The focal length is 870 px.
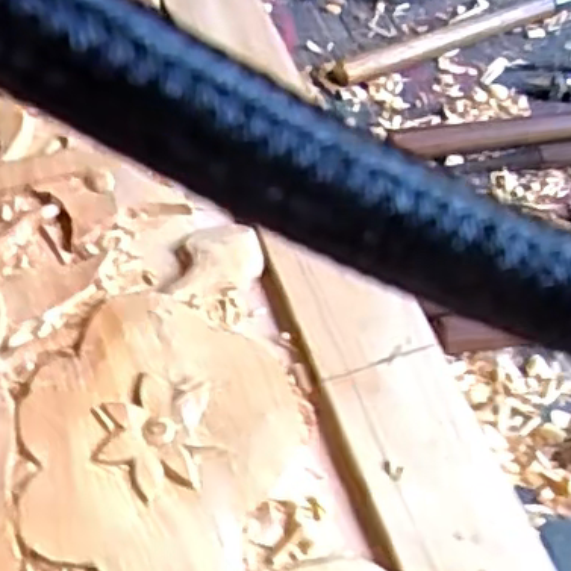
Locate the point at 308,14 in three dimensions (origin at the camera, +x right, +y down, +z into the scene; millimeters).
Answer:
(15, -175, 551)

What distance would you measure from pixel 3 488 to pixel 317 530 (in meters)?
0.114

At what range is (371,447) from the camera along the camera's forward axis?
1.087ft

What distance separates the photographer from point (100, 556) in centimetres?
30.5

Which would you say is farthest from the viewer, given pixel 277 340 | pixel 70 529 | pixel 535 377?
pixel 535 377

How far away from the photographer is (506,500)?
321 millimetres

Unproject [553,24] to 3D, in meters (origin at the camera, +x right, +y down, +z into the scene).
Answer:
(0.172, -0.167, 0.541)

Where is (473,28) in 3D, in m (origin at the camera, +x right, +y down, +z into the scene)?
(0.119, -0.163, 0.536)

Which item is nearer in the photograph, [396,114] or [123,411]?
[123,411]

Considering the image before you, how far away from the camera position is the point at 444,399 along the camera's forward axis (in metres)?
0.341

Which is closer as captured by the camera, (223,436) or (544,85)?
(223,436)

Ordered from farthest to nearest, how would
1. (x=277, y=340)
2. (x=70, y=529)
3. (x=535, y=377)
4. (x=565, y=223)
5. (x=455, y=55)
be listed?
(x=455, y=55), (x=565, y=223), (x=535, y=377), (x=277, y=340), (x=70, y=529)

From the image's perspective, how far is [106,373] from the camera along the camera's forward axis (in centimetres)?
34.6

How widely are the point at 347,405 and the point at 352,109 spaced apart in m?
0.225

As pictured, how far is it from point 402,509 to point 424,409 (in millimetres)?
40

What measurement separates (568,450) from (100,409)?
0.205 metres

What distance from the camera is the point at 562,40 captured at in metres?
0.538

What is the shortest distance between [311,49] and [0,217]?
0.768 ft

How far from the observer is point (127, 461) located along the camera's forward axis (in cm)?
32.7

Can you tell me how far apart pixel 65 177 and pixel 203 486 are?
16.1 centimetres

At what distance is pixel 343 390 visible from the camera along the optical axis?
0.343 m

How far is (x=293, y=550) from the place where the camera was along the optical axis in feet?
1.029

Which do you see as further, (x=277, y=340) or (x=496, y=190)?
(x=496, y=190)
